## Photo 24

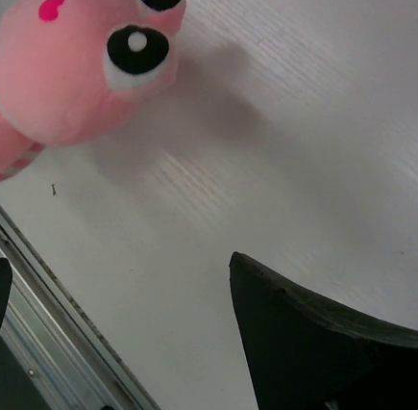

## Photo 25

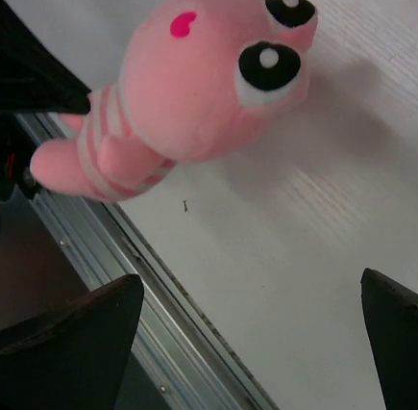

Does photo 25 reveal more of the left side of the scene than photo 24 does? yes
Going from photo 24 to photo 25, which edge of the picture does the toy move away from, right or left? left
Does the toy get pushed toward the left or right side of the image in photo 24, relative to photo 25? left
